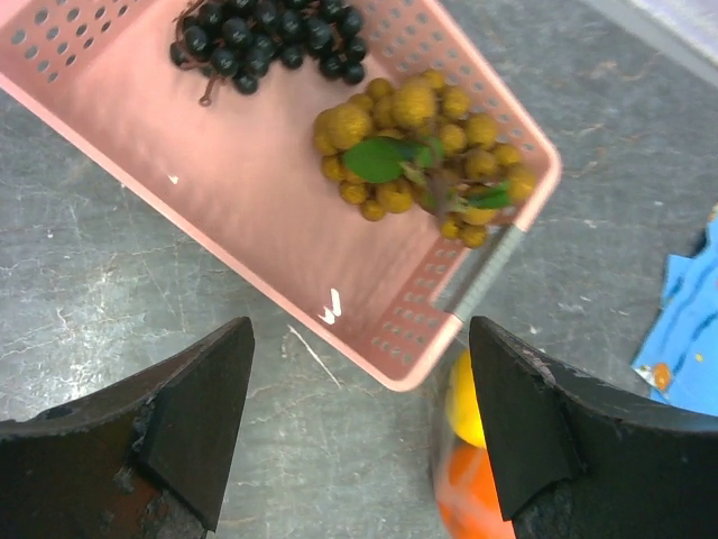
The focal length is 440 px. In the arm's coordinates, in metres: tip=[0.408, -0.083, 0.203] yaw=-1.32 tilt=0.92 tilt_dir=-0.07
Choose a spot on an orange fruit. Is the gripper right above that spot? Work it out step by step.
Orange fruit: at (467, 499)
Spot straight below the gripper: (288, 299)
Offset right in the image: about 0.141 m
Offset up in the image: about -0.162 m
Image right, in the arm's axes = (cos(yaw), sin(yaw)) = (cos(-1.32), sin(-1.32)) = (0.248, -0.969)
Image up, in the arm's axes = (-sin(yaw), cos(yaw)) = (0.969, 0.248)
Move = offset right * image right + offset up * image up = 0.141 * (0.248, -0.969) + (-0.162) * (0.969, 0.248) = (-0.122, -0.177) m
Target = tip + move = (0.408, -0.083) + (-0.122, -0.177) = (0.286, -0.260) m
Length of the move = sqrt((-0.122)^2 + (-0.177)^2) = 0.215 m
Lined up (within 0.02 m)? 0.215 >= 0.02, so no
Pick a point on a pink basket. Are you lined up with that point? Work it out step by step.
Pink basket: at (228, 168)
Spot straight below the gripper: (288, 299)
Offset right in the image: about -0.025 m
Offset up in the image: about 0.087 m
Image right, in the arm's axes = (cos(yaw), sin(yaw)) = (cos(-1.32), sin(-1.32)) = (0.248, -0.969)
Image up, in the arm's axes = (-sin(yaw), cos(yaw)) = (0.969, 0.248)
Move = offset right * image right + offset up * image up = -0.025 * (0.248, -0.969) + 0.087 * (0.969, 0.248) = (0.078, 0.046) m
Target = tip + move = (0.408, -0.083) + (0.078, 0.046) = (0.486, -0.037) m
Length of the move = sqrt(0.078^2 + 0.046^2) = 0.091 m
Lined up (within 0.02 m)? 0.091 >= 0.02, so no
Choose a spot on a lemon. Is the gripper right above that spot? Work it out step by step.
Lemon: at (462, 403)
Spot straight below the gripper: (288, 299)
Offset right in the image: about 0.143 m
Offset up in the image: about -0.090 m
Image right, in the arm's axes = (cos(yaw), sin(yaw)) = (cos(-1.32), sin(-1.32)) = (0.248, -0.969)
Image up, in the arm's axes = (-sin(yaw), cos(yaw)) = (0.969, 0.248)
Move = offset right * image right + offset up * image up = 0.143 * (0.248, -0.969) + (-0.090) * (0.969, 0.248) = (-0.052, -0.161) m
Target = tip + move = (0.408, -0.083) + (-0.052, -0.161) = (0.356, -0.244) m
Length of the move = sqrt((-0.052)^2 + (-0.161)^2) = 0.169 m
Lined up (within 0.02 m)? 0.169 >= 0.02, so no
